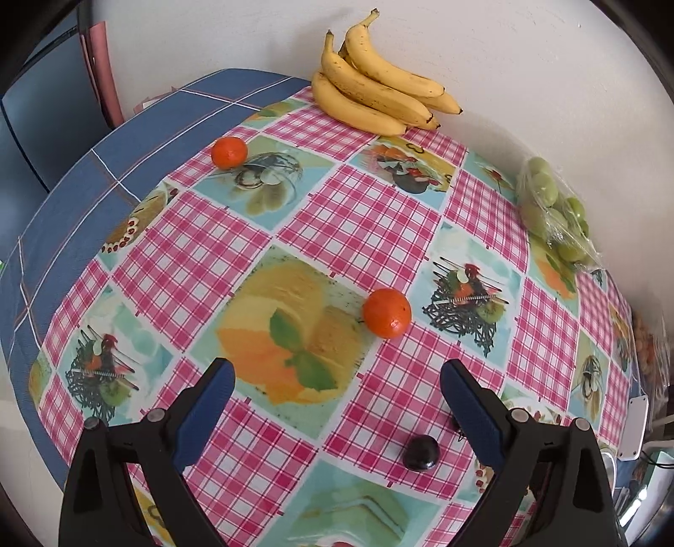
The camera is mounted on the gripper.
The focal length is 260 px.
[INFO] true width of the small orange at (387,310): 3 centimeters.
[INFO] the green fruit at (544,187) or the small orange at (387,310) in front: The small orange.
[INFO] distance the green fruit at (544,187) to the small orange at (387,310): 28 centimeters.
